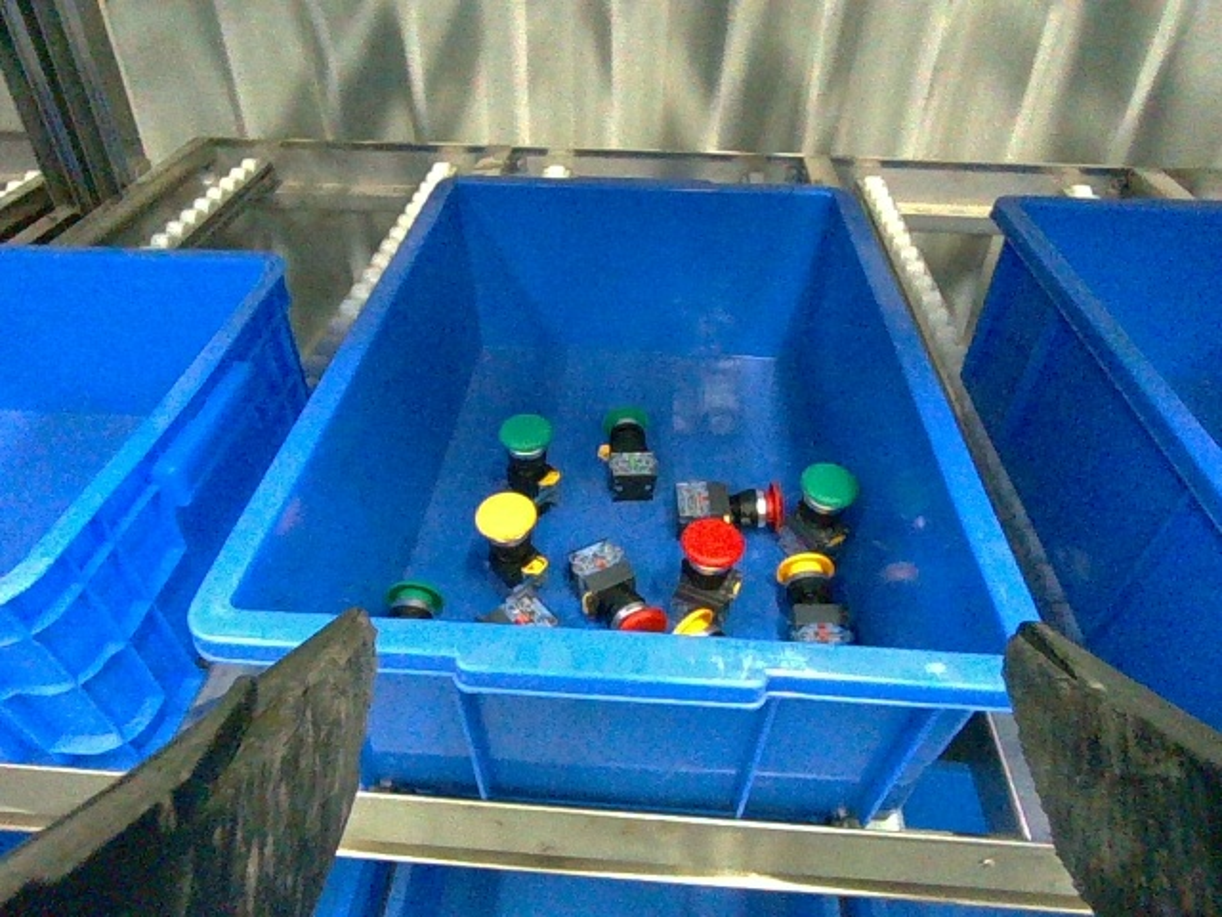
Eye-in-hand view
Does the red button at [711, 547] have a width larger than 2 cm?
Yep
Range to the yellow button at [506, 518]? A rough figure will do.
Approximately 52 cm
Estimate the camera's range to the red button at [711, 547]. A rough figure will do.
Approximately 49 cm
